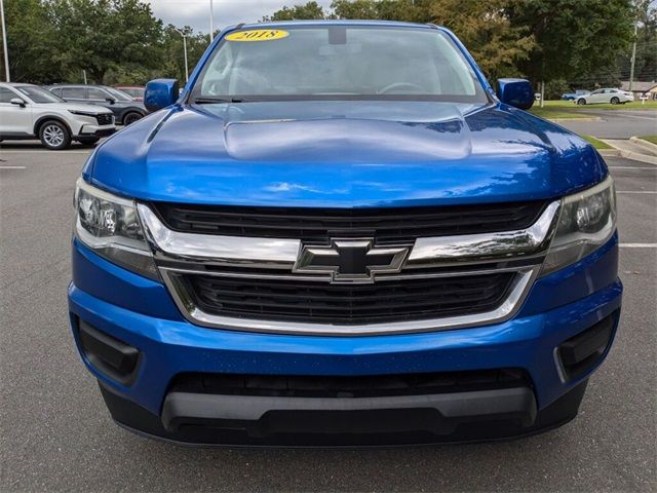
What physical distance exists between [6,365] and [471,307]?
8.54 ft

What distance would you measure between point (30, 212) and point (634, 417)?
6.91 metres

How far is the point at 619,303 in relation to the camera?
2166 mm

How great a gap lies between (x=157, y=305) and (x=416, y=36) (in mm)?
2495

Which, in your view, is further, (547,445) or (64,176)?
(64,176)

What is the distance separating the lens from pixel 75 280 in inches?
82.7

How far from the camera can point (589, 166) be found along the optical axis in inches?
82.4

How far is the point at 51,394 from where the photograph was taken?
117 inches

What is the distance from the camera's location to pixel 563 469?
2377 mm

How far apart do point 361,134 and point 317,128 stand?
0.17 metres

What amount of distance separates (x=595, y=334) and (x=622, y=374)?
4.42 ft

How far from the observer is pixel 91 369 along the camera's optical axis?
6.80 ft

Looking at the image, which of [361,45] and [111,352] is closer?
[111,352]

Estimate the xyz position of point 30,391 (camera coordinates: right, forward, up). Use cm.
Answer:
(-146, 299, -71)

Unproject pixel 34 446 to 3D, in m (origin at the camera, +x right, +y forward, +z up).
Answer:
(-1.22, 2.54, -0.83)

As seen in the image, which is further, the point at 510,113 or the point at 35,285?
the point at 35,285

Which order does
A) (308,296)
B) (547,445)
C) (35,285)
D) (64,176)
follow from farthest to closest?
(64,176)
(35,285)
(547,445)
(308,296)

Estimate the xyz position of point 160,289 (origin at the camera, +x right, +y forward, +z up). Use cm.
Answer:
(-51, 186, -13)

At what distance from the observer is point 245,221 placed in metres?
1.81

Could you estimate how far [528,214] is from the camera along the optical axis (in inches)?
74.6

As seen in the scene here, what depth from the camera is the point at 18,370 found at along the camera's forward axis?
321cm

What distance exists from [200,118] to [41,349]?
1.84 metres

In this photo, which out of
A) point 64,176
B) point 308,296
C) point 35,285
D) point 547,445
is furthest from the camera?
point 64,176
